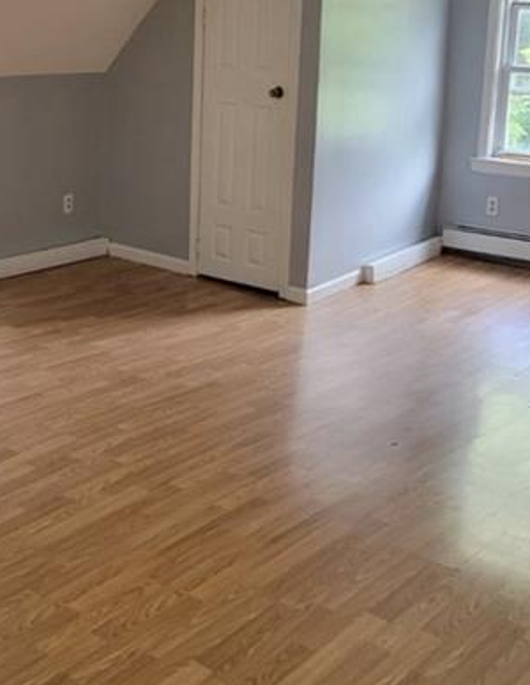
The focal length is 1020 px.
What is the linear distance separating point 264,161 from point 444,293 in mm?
1328

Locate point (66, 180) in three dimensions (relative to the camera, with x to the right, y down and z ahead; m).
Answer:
(-1.24, -1.01, 6.24)

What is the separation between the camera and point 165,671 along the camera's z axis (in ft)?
8.86

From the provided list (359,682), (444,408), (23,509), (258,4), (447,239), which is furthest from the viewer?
(447,239)

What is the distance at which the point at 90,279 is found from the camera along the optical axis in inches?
239

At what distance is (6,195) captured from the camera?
5.87 meters

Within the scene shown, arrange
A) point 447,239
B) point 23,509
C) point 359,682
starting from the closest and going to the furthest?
point 359,682, point 23,509, point 447,239

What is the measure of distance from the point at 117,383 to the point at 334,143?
203cm

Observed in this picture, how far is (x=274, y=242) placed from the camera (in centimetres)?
583

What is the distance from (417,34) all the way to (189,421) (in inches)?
128

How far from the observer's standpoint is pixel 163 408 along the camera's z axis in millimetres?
4274

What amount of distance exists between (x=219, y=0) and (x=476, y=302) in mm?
2280

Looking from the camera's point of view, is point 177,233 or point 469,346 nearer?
point 469,346

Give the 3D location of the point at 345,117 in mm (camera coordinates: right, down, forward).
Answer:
(456, -1272, 5694)

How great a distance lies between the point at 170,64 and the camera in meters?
5.99

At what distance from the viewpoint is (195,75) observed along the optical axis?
590cm

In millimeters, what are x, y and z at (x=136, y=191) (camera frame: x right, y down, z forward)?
(-814, -960, 6374)

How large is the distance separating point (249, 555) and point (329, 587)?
0.28 metres

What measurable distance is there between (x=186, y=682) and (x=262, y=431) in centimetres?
156

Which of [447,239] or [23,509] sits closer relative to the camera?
[23,509]

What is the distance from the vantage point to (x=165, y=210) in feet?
20.6

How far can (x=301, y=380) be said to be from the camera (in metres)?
4.68

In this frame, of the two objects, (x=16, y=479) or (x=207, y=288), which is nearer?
(x=16, y=479)
